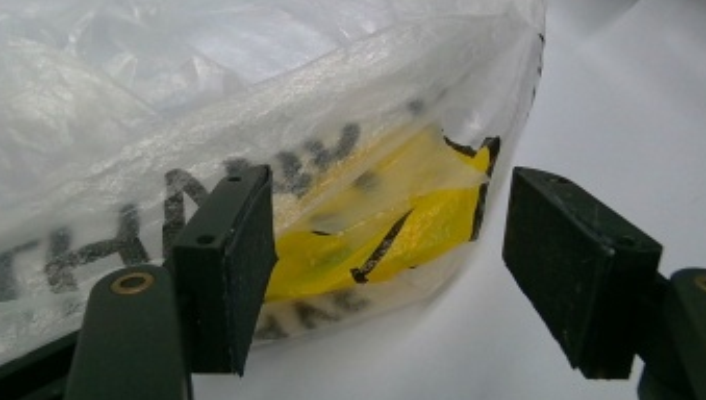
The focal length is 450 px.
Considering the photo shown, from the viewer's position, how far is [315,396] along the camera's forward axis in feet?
0.473

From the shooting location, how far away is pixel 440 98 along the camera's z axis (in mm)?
167

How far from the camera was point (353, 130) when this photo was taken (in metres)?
0.145

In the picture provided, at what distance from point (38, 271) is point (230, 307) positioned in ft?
0.251

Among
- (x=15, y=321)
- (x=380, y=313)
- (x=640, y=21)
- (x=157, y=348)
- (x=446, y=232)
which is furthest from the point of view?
(x=640, y=21)

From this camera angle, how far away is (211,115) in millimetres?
128

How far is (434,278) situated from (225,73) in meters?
0.105

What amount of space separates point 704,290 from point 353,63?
0.110 m

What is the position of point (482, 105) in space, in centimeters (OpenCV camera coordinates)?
(5.3, -3.9, 18.5)

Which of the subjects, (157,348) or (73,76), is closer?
(157,348)

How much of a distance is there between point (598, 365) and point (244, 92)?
0.111 meters

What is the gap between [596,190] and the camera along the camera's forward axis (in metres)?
0.216

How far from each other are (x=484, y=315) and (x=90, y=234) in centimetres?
13.5

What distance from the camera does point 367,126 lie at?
148 millimetres

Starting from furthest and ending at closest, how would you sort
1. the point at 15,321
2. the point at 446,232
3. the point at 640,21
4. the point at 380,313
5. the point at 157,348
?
1. the point at 640,21
2. the point at 380,313
3. the point at 446,232
4. the point at 15,321
5. the point at 157,348

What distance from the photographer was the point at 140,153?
121 millimetres

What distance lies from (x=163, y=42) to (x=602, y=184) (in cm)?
20.5

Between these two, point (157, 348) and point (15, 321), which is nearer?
point (157, 348)

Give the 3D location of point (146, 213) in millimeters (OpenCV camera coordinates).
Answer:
(-56, 4, 122)

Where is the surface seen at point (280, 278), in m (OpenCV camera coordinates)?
(-0.021, 0.023, 0.132)

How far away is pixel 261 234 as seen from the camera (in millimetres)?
93

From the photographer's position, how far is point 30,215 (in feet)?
0.391

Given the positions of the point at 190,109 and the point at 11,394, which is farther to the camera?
the point at 190,109
